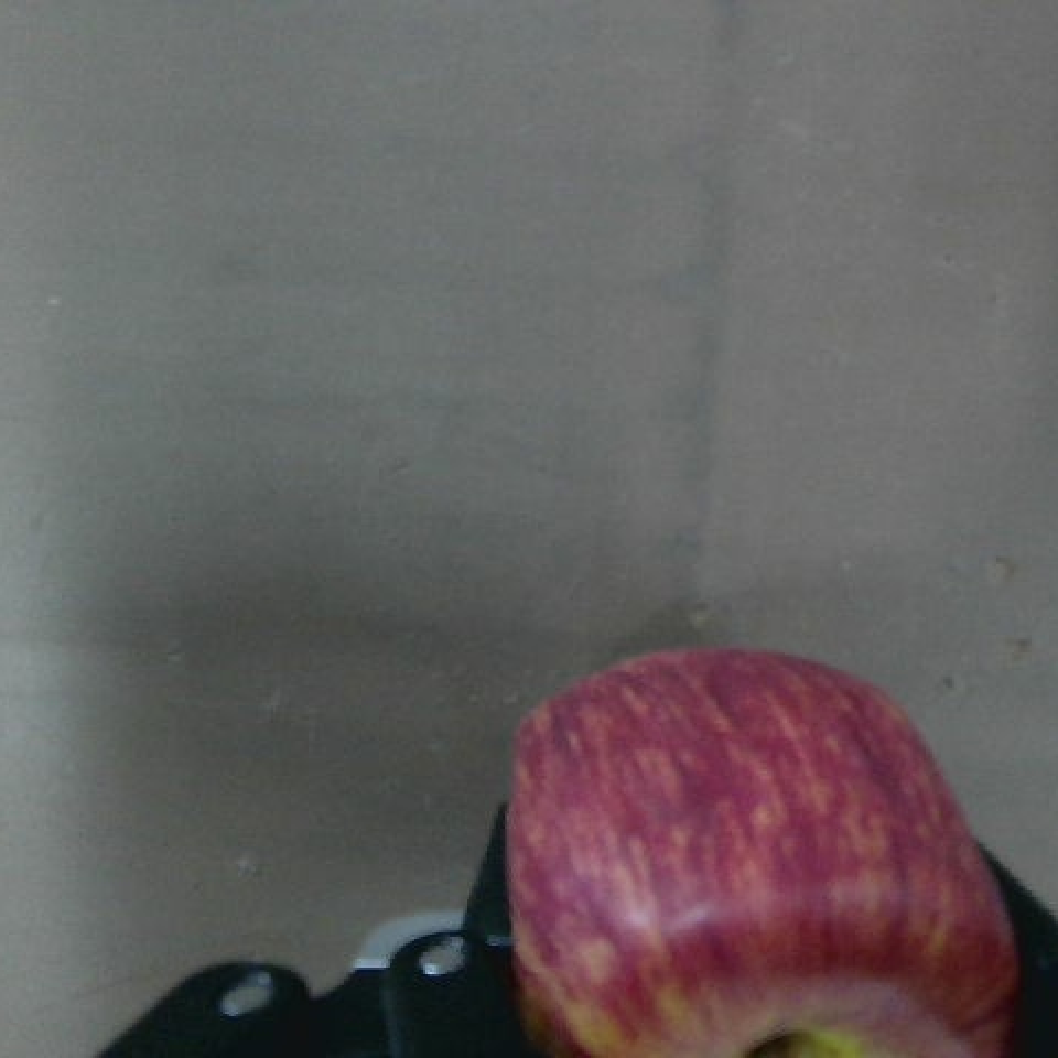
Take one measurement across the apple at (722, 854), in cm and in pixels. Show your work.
Actual size ≈ 5.2 cm
Endpoints: (508, 854), (979, 854)
Apparent size = 979 − 508 = 471 px
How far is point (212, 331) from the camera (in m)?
0.16
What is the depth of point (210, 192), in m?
0.15
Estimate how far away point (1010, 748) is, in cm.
16.9
